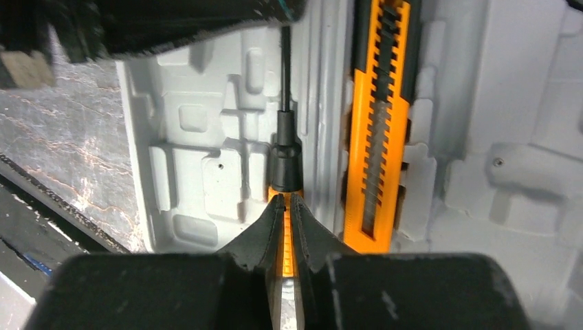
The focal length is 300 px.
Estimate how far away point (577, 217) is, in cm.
12.6
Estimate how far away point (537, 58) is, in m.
0.111
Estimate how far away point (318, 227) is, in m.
0.099
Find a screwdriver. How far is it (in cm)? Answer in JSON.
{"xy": [286, 185], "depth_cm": 15.4}
